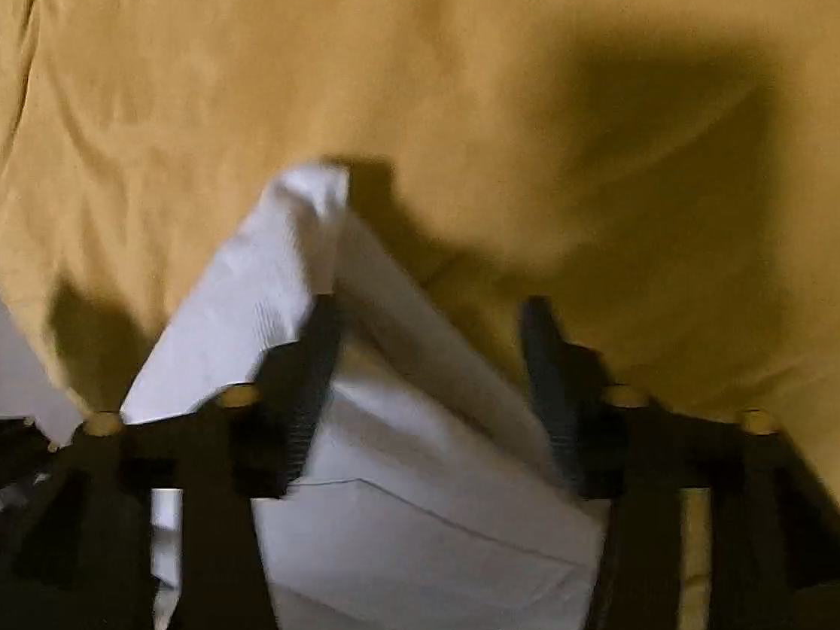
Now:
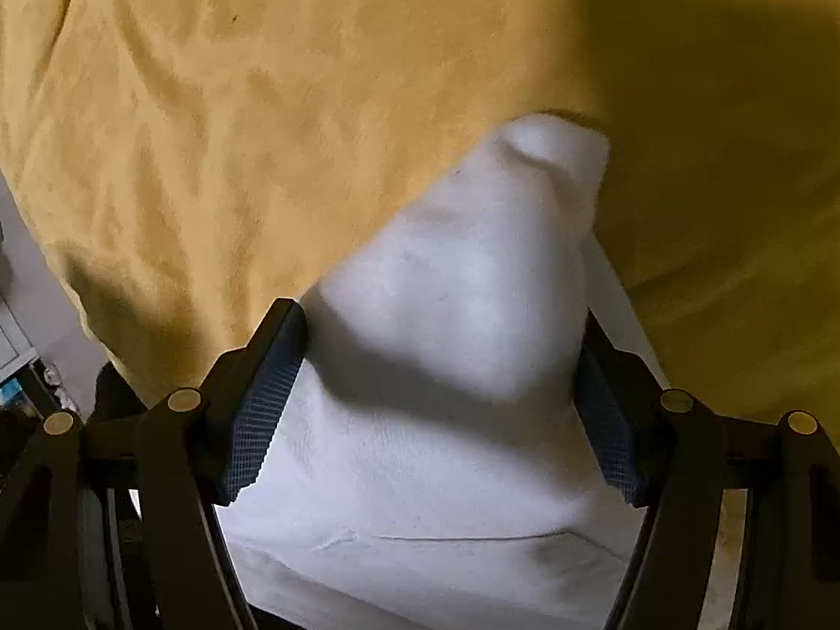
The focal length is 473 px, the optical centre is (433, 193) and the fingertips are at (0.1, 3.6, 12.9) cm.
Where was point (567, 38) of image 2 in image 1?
[336, 103]
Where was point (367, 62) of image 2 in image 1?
[218, 134]
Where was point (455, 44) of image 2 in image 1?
[268, 114]
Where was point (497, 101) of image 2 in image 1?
[300, 152]
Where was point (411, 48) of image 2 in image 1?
[243, 120]
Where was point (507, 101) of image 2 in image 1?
[306, 151]
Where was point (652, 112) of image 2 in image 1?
[405, 146]
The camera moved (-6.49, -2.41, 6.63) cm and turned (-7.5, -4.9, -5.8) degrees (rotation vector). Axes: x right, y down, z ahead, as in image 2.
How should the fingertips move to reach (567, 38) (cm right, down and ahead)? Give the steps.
Same point in image 1: (336, 103)
Lens distortion: small
Without the rotation = (336, 103) rotated by (7.5, 4.9, 5.8) degrees = (388, 31)
Shift in x = 388 - 567 = -179 px
Pixels from centre = 388 - 433 = -45 px
Depth = (focal length * move right - pixels from centre * move ahead) / shift = (473 * (-6.49) - (-45) * 6.63) / (-179) = (-3069.77 - (-298.35)) / (-179) = -2771.42 / (-179) = 15.5 cm
Right of the camera ≈ 4.7 cm
Down from the camera ≈ -5.4 cm
Offset = (right, down, depth) - fingertips = (4.7, -5.4, 15.5) - (0.1, 3.6, 12.9) = (4.6, -9.0, 2.6) cm
Between the fingers? no
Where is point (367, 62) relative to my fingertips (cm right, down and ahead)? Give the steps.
Same point in image 1: (218, 134)
Lens distortion: too large to triangulate
Depth ≈ 16.9 cm
Right of the camera = (x - centre x) * depth / focal length = (367 - 433) * 16.9 / 473 = -2.4 cm
Down from the camera = (y - centre y) * depth / focal length = (62 - 193) * 16.9 / 473 = -4.7 cm
Offset = (right, down, depth) - fingertips = (-2.4, -4.7, 16.9) - (0.1, 3.6, 12.9) = (-2.5, -8.3, 4.0) cm
Between the fingers? no
